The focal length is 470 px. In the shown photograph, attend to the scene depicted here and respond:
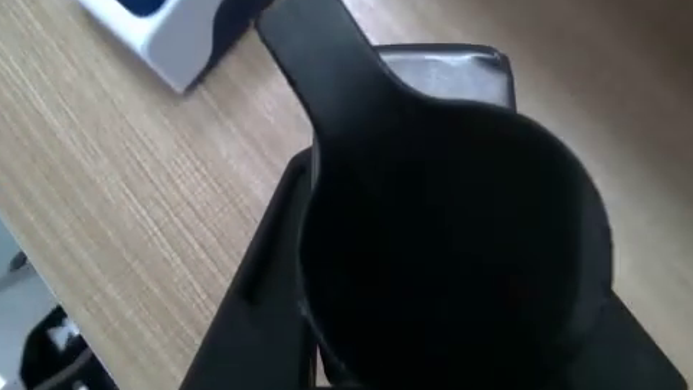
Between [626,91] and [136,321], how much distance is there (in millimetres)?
277

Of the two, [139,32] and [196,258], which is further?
[196,258]

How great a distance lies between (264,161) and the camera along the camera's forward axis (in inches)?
9.87

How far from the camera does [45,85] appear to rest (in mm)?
273

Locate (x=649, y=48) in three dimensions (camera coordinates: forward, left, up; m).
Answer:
(0.236, -0.154, 0.075)

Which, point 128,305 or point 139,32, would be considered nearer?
point 139,32

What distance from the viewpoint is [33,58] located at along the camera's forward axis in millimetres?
277

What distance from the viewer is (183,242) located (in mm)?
251

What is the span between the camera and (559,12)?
0.801 feet

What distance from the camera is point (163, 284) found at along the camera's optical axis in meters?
0.249

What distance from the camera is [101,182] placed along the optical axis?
0.261 meters

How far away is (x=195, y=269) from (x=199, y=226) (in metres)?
0.023

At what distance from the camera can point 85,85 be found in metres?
0.270

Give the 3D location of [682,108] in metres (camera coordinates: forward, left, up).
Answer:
(0.230, -0.167, 0.043)

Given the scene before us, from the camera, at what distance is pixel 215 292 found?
24.5cm

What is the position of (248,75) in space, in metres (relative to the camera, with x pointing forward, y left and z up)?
(0.258, 0.053, 0.065)

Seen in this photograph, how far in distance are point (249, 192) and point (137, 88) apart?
0.294 feet

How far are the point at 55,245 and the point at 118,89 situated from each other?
92 mm

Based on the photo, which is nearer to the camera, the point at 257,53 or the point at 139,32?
the point at 139,32

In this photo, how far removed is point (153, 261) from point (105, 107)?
0.092 meters

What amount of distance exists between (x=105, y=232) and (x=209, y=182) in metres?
0.063
